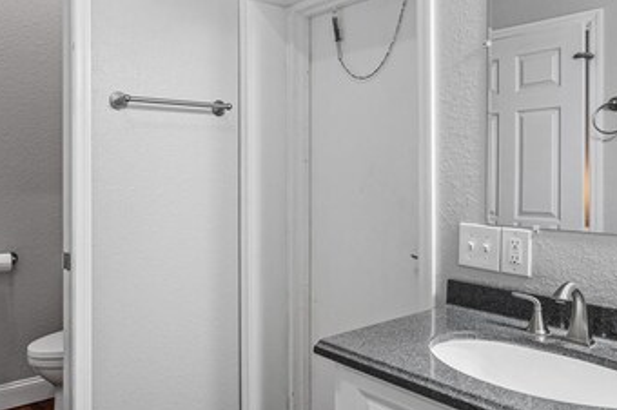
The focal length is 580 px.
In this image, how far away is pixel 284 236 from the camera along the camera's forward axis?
2545 mm

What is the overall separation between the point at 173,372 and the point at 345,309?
2.42ft

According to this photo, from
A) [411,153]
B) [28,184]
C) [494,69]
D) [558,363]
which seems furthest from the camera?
[28,184]

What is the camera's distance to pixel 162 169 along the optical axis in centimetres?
222

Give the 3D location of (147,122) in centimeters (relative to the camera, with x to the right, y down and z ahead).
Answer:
(-62, -32, 217)

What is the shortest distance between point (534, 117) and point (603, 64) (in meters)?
0.19

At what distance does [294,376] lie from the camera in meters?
2.60

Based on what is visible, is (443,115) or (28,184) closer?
(443,115)

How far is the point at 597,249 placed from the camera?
4.62 feet

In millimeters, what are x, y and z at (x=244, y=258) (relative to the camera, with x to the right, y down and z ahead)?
(-275, 221, 2438)

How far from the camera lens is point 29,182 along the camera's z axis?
2.89 m

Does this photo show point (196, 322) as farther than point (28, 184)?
No

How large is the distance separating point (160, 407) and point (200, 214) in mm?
768

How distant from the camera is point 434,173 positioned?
1.71m

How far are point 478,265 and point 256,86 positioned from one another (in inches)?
48.6

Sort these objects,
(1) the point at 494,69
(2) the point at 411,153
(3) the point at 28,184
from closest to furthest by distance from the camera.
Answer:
(1) the point at 494,69 < (2) the point at 411,153 < (3) the point at 28,184

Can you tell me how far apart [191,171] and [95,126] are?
432mm

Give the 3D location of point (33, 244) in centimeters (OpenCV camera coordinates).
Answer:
(-142, 20, 293)

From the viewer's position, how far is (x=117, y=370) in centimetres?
215

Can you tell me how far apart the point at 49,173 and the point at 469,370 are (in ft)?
7.90

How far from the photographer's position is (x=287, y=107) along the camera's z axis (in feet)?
8.27

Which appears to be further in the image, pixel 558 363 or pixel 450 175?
pixel 450 175

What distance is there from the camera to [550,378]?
129cm
